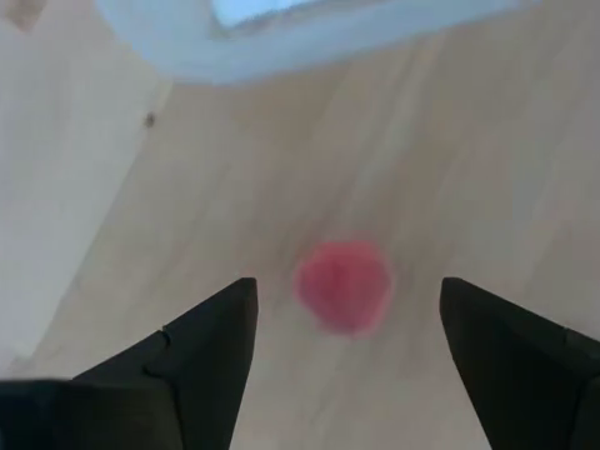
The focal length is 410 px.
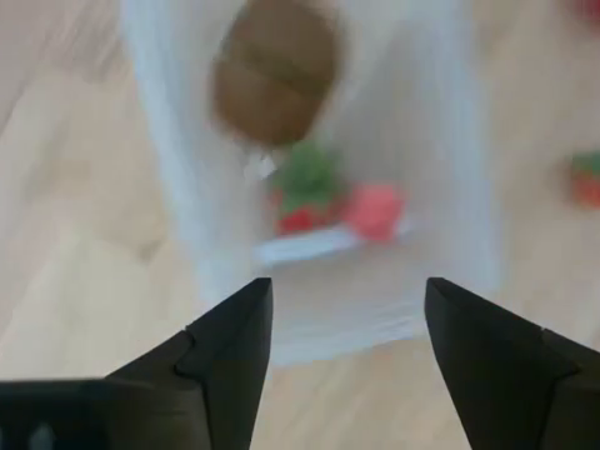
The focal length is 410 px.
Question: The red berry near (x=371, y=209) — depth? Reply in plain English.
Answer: Measured from the camera, the red berry near (x=371, y=209) is 7.3 inches away.

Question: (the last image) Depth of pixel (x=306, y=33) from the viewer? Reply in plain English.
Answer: The z-distance from the camera to pixel (x=306, y=33) is 6.2 inches.

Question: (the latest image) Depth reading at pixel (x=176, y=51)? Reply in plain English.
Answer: Along the camera's viewing axis, pixel (x=176, y=51) is 7.9 inches out.

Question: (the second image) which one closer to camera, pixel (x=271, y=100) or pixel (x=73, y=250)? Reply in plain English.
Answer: Comparing how far pixel (x=271, y=100) and pixel (x=73, y=250) are from the camera, the nearer is pixel (x=271, y=100).

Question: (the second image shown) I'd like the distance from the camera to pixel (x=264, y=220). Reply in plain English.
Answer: The camera sees pixel (x=264, y=220) at a depth of 8.3 inches.

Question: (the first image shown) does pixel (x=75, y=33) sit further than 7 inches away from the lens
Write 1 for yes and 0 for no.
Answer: 0

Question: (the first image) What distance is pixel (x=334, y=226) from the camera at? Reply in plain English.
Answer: Pixel (x=334, y=226) appears at a camera distance of 5.4 inches.

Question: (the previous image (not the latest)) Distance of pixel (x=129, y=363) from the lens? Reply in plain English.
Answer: Seen from the camera, pixel (x=129, y=363) lies at a depth of 2.5 inches.

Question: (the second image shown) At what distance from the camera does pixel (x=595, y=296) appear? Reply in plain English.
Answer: The distance from the camera to pixel (x=595, y=296) is 8.6 inches.

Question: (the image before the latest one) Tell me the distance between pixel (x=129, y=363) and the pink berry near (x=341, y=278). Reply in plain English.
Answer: The pink berry near (x=341, y=278) lies at a distance from pixel (x=129, y=363) of about 3.4 inches.

